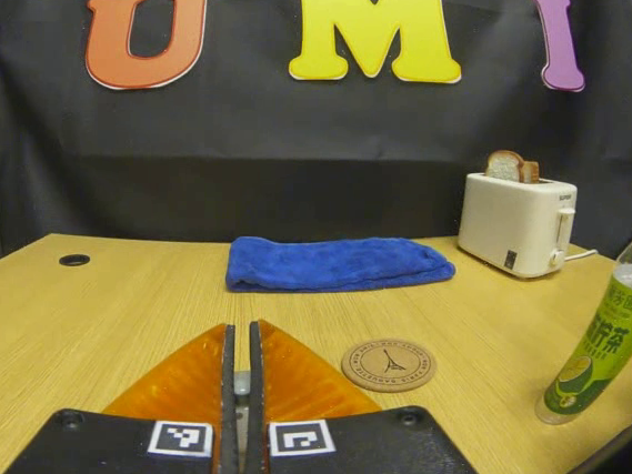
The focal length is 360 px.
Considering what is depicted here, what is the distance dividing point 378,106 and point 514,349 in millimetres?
495

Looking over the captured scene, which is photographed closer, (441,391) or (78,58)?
(441,391)

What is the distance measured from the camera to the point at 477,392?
261 mm

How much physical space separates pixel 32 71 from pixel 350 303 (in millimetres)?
815

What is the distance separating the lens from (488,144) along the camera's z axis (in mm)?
613

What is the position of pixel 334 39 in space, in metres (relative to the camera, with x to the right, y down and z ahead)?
(0.053, -0.405, 0.561)

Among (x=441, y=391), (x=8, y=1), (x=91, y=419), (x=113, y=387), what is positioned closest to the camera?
(x=91, y=419)

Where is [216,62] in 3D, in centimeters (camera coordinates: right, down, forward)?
(-17.6, -36.7, 56.6)

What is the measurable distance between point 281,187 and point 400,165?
0.721 ft

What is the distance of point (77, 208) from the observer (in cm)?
62.5

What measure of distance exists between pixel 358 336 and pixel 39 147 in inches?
29.49

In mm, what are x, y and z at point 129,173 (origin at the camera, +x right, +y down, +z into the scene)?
(-353, -130, 597)

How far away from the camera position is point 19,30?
46.2 centimetres

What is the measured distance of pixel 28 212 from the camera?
2.003ft

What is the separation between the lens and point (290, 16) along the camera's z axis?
549 millimetres

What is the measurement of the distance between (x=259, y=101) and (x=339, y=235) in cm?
31.6

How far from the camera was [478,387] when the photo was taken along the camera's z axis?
0.27 meters

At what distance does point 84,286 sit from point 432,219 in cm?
60.6

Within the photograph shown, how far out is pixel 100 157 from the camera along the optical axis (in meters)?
0.58

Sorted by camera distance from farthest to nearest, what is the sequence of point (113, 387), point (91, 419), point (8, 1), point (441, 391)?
point (8, 1), point (441, 391), point (113, 387), point (91, 419)

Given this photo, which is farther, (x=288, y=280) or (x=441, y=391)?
(x=288, y=280)

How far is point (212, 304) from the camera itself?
1.359ft
